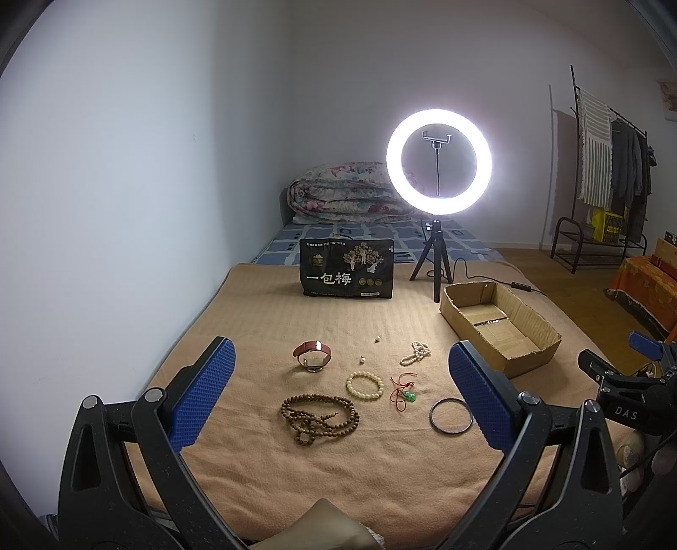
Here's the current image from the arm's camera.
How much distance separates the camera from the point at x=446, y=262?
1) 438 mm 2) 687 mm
2
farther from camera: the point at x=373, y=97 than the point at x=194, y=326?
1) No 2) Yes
2
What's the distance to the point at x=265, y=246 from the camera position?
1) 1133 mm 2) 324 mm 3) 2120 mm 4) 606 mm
1
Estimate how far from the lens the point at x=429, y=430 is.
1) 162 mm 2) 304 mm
2
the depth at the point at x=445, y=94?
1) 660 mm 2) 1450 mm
2
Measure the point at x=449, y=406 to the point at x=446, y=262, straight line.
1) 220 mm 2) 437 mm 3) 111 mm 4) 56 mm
2
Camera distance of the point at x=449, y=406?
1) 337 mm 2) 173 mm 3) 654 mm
1
